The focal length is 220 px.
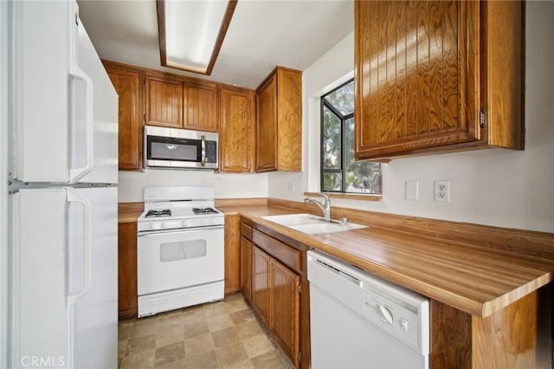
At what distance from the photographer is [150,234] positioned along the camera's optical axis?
1.99 m

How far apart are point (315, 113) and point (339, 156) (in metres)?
0.52

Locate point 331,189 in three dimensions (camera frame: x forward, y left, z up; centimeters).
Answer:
(219, -54, -5)

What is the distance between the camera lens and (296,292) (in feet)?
4.36

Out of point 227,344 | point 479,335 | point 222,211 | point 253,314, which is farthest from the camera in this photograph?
point 222,211

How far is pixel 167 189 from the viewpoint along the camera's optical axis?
2.57 meters

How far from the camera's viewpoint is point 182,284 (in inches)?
82.2

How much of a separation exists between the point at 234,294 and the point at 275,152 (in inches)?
61.8

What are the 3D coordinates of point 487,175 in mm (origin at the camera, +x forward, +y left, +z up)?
(980, -925, 40)

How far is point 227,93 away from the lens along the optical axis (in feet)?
8.81

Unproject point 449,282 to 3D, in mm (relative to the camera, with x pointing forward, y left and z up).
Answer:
(661, -511, -291)

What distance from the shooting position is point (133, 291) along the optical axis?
6.49ft

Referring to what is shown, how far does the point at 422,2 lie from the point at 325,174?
1.48m

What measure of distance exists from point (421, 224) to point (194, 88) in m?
2.52

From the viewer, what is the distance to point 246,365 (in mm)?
1483

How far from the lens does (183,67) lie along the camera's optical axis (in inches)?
78.4

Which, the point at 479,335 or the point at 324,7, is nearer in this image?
the point at 479,335

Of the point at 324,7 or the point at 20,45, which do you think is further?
the point at 324,7

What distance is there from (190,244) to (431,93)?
213cm

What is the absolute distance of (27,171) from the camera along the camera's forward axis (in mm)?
651

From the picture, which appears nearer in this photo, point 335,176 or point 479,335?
point 479,335

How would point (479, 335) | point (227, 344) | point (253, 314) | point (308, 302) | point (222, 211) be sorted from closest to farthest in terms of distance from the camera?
1. point (479, 335)
2. point (308, 302)
3. point (227, 344)
4. point (253, 314)
5. point (222, 211)

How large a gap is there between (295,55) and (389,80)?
1.22m
